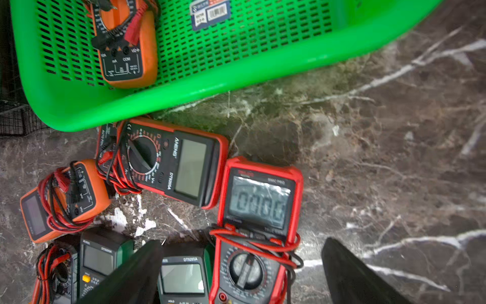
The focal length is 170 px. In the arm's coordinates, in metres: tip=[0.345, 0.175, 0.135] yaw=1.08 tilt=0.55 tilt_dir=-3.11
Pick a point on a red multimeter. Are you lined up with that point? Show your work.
Red multimeter: pixel (262, 189)
Spot straight below the gripper: (263, 209)
Error right in the image ≈ -0.001 m
Error up in the image ≈ 0.017 m
Image right, in the arm's axes = (cos(yaw), sin(yaw)) = (cos(1.08), sin(1.08)) = (0.471, 0.882)
Image up, in the arm's axes = (-sin(yaw), cos(yaw)) = (-0.882, 0.471)
Move = error right · image right + error up · image up = -0.001 · (0.471, 0.882) + 0.017 · (-0.882, 0.471) = (-0.015, 0.007) m
Goal = tip + move = (0.345, 0.175) + (-0.015, 0.007) = (0.330, 0.182) m
Length of the move = √((-0.015)² + 0.007²) = 0.017 m
Lined up (within 0.02 m)? 0.017 < 0.02, so yes
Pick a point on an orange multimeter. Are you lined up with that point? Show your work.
Orange multimeter: pixel (56, 213)
Spot straight below the gripper: (263, 209)
Error right in the image ≈ -0.306 m
Error up in the image ≈ -0.035 m
Image right, in the arm's axes = (cos(yaw), sin(yaw)) = (cos(1.08), sin(1.08)) = (0.471, 0.882)
Image up, in the arm's axes = (-sin(yaw), cos(yaw)) = (-0.882, 0.471)
Move = error right · image right + error up · image up = -0.306 · (0.471, 0.882) + (-0.035) · (-0.882, 0.471) = (-0.113, -0.286) m
Goal = tip + move = (0.345, 0.175) + (-0.113, -0.286) = (0.232, -0.111) m
Length of the move = √((-0.113)² + (-0.286)²) = 0.308 m
Lined up (within 0.02 m)? 0.308 ≥ 0.02, so no
